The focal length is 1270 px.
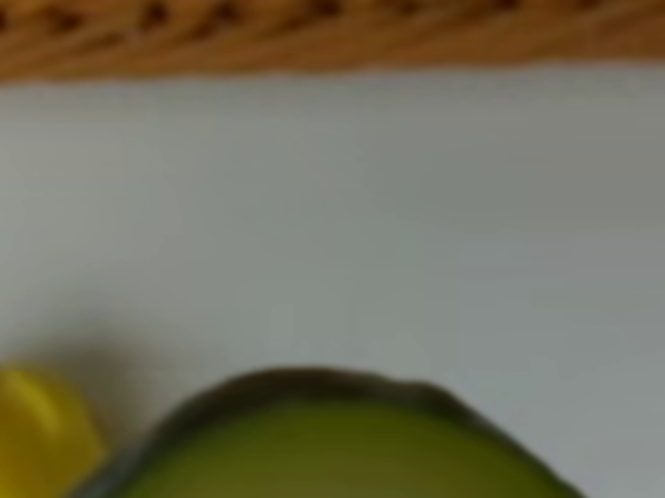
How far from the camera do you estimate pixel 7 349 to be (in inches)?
10.06

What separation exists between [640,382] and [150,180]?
4.00 inches

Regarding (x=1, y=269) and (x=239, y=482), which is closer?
(x=239, y=482)

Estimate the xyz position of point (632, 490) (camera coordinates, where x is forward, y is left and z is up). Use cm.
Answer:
(23.5, -5.5, -4.4)

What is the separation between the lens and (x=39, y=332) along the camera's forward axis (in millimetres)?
255

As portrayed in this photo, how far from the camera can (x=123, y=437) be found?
0.250 metres

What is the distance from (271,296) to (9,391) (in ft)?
0.186

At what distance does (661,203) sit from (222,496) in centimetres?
16.8

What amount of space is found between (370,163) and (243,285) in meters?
0.034

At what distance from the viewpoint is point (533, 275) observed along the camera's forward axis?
24.1 cm

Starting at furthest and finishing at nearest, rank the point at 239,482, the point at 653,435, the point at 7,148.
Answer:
1. the point at 7,148
2. the point at 653,435
3. the point at 239,482

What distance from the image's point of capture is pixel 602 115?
0.792 ft

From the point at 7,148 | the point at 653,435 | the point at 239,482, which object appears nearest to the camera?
the point at 239,482

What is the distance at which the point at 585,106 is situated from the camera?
0.242 meters

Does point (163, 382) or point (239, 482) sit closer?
point (239, 482)

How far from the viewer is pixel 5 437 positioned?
208 mm

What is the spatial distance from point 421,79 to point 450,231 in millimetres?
29

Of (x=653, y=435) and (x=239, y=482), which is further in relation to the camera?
(x=653, y=435)

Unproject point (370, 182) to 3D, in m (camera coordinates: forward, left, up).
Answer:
(0.247, -0.007, 0.013)

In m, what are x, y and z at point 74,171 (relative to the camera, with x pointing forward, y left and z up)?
(0.256, 0.052, 0.016)

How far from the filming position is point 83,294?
0.254 m

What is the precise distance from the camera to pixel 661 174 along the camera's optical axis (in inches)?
9.41

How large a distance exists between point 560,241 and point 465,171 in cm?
2.2
